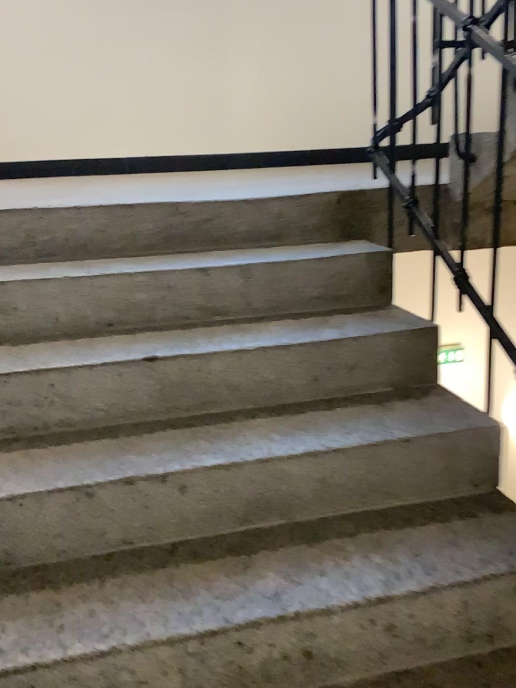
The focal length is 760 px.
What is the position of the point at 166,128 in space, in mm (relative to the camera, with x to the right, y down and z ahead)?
(-514, -1222, 4303)

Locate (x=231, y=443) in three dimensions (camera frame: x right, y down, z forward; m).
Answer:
(-0.06, 0.21, 1.57)

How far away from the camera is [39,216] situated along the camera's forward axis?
2.20 meters

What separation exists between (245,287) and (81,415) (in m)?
0.57

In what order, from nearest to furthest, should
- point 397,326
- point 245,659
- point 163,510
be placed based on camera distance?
point 245,659 < point 163,510 < point 397,326

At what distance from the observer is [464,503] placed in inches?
63.0

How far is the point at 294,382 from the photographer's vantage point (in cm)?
180

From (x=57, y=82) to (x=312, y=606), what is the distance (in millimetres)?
3608

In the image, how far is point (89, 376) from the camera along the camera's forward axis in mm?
1706

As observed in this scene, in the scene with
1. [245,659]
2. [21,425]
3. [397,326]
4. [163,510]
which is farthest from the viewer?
[397,326]

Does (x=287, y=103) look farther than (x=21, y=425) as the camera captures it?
Yes

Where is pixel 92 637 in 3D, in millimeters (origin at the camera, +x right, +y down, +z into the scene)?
(-264, 470, 1212)

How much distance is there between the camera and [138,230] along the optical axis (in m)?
2.20

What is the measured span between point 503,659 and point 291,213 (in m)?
1.41

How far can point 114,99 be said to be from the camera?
421 centimetres

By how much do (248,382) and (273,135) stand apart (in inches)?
116

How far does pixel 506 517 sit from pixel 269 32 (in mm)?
3537

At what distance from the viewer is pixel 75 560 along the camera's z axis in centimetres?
145

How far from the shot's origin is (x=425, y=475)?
5.23 feet

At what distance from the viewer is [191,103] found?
4300mm

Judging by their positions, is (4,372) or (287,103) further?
(287,103)

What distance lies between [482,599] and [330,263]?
40.4 inches
